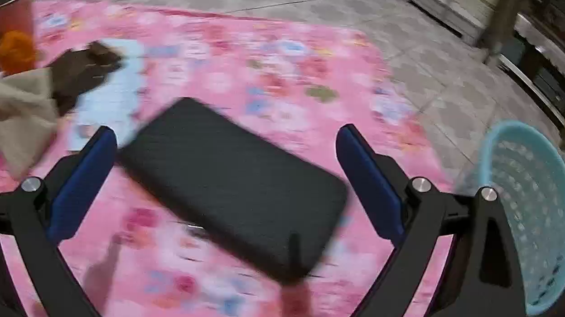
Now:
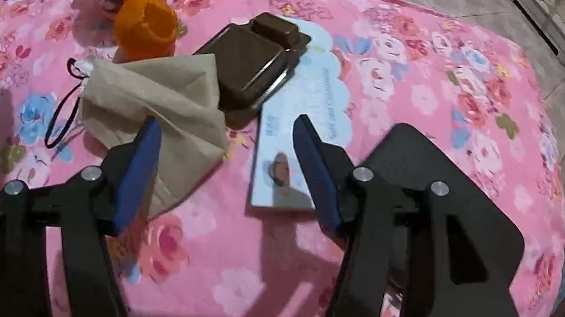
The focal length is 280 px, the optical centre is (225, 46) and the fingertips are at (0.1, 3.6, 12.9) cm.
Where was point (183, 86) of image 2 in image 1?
[31, 86]
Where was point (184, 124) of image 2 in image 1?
[30, 109]
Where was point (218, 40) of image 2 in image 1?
[58, 59]
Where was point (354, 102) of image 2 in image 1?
[150, 88]
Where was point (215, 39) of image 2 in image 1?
[57, 58]
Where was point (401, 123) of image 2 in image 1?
[183, 97]
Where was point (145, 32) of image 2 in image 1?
[13, 56]
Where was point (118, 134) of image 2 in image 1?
out of view
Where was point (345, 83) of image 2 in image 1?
[146, 76]
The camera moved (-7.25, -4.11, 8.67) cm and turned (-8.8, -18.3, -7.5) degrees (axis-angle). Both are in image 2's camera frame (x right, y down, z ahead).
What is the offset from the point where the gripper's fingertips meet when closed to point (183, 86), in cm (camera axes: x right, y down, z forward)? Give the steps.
Match in image 1: (31, 86)
Lens distortion: large, but it has little effect on this depth
With the camera's turn undone = (31, 86) rotated by (8.8, 18.3, 7.5) degrees = (143, 23)
Parallax in y = 23 - 86 = -63 px
Pixels from centre = 23 - 46 = -23 px
Depth = (focal length * move down - pixels from centre * move ahead) / parallax = (280 * (-4.11) - (-23) * 8.67) / (-63) = (-1150.8 - (-199.41)) / (-63) = -951.39 / (-63) = 15.1 cm
Right of the camera = (x - centre x) * depth / focal length = (183 - 225) * 15.1 / 280 = -2.3 cm
Down from the camera = (y - centre y) * depth / focal length = (86 - 46) * 15.1 / 280 = 2.2 cm
Offset = (right, down, depth) - fingertips = (-2.3, 2.2, 15.1) - (0.1, 3.6, 12.9) = (-2.4, -1.4, 2.2) cm
Is that point where the fingertips would close? no
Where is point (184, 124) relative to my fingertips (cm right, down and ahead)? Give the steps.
Match in image 1: (30, 109)
Lens distortion: large, but it has little effect on this depth
With the camera's turn undone = (30, 109) rotated by (8.8, 18.3, 7.5) degrees = (141, 43)
Parallax in y = 43 - 124 = -81 px
Pixels from centre = 43 - 46 = -3 px
Depth = (focal length * move down - pixels from centre * move ahead) / parallax = (280 * (-4.11) - (-3) * 8.67) / (-81) = (-1150.8 - (-26.01)) / (-81) = -1124.79 / (-81) = 13.9 cm
Right of the camera: about -2.1 cm
Down from the camera: about 4.0 cm
Offset = (right, down, depth) - fingertips = (-2.1, 4.0, 13.9) - (0.1, 3.6, 12.9) = (-2.2, 0.4, 1.0) cm
Is that point where the fingertips would close? maybe
